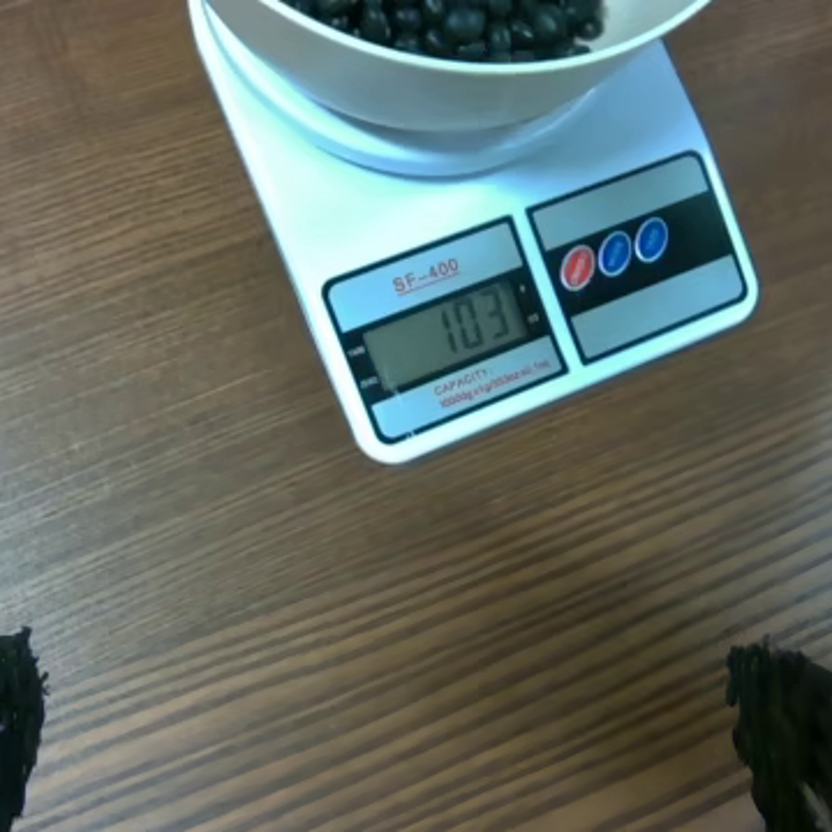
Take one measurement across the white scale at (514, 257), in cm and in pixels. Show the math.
Physical span ≈ 15.0 cm
Edge pixels: (277, 239), (679, 80)
Apparent span = √((679 − 277)² + (239 − 80)²) = 432 px
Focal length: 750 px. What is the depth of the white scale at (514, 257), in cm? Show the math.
Depth = focal length × physical span ÷ apparent span = 750 × 15.0 ÷ 432 = 26.0 cm
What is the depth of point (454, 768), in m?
0.246
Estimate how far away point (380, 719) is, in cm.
24.4
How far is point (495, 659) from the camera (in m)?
0.251
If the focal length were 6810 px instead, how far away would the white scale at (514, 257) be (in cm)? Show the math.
Depth = focal length × physical span ÷ apparent span = 6810 × 15.0 ÷ 432 = 236.5 cm
